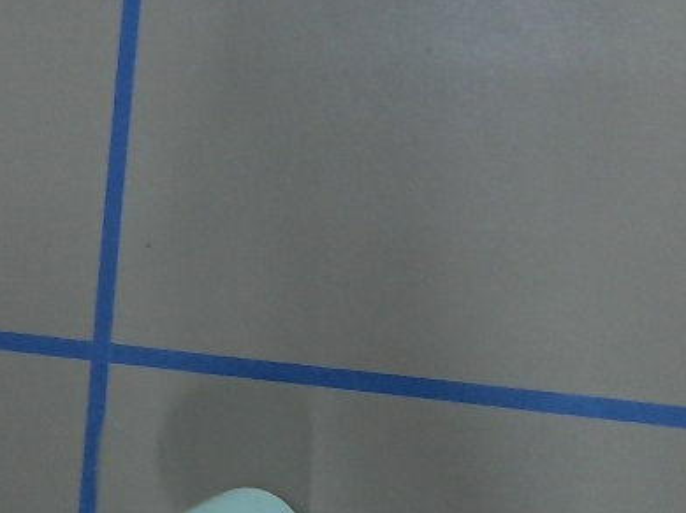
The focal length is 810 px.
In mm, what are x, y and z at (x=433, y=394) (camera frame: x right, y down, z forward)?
(44, 67, 401)

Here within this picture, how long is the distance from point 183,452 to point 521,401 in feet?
0.561

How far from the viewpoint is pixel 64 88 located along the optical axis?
425 mm

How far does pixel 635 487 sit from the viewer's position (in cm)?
39.0

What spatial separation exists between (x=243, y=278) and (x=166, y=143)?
82 millimetres

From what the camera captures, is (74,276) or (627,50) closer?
(627,50)

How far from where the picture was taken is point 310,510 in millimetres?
408

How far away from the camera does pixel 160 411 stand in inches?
16.43

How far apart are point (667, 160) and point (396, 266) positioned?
13.8 centimetres

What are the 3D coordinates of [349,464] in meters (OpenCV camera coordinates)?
(0.003, 0.103, 0.406)

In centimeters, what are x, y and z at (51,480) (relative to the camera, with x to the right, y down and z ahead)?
(-15.2, 11.7, 42.4)

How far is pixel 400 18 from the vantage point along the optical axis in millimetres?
404

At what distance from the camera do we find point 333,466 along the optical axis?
40.6 cm

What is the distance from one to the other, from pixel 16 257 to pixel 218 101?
137 millimetres

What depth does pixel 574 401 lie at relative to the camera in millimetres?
393

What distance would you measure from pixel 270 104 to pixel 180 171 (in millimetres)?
58

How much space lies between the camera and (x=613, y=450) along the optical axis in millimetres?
391

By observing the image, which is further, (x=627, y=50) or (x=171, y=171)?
(x=171, y=171)

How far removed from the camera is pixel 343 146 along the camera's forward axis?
16.02 inches

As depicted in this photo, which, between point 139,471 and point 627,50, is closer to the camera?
point 627,50

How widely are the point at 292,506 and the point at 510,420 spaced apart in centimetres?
11.6
